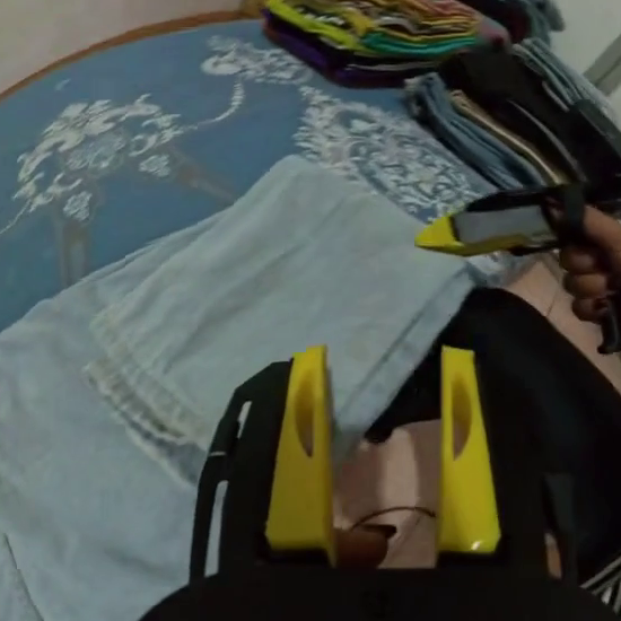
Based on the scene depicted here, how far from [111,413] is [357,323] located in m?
0.261

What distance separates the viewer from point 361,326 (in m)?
0.330

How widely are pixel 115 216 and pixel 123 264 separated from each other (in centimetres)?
10.5

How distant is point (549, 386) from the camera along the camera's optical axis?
27.1 cm

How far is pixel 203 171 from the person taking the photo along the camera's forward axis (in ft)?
1.505

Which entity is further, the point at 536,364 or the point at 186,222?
the point at 186,222

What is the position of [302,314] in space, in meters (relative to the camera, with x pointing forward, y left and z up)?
(0.326, 0.009, -0.004)

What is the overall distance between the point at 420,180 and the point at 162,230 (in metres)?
0.427

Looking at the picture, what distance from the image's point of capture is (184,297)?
31.8 cm

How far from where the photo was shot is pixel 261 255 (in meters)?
0.350

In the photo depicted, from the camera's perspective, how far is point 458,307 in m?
0.391

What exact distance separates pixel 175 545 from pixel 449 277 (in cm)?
42.8

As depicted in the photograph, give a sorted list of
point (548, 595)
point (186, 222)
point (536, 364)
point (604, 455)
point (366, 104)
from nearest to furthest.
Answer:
point (548, 595), point (604, 455), point (536, 364), point (186, 222), point (366, 104)

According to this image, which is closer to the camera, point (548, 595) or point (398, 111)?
point (548, 595)

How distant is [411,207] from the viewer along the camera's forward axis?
487mm

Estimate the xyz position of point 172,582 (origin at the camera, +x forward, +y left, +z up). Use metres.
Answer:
(0.194, 0.133, -0.215)

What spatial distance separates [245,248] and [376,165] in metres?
0.316

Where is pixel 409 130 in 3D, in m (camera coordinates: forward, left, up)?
(0.620, -0.192, 0.401)

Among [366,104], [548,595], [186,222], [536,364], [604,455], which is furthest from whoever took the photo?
[366,104]

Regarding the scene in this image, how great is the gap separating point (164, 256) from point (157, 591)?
33.0 cm

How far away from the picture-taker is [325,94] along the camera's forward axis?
63.0 cm

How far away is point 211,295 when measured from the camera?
32.1cm

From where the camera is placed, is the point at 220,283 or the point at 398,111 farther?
the point at 398,111
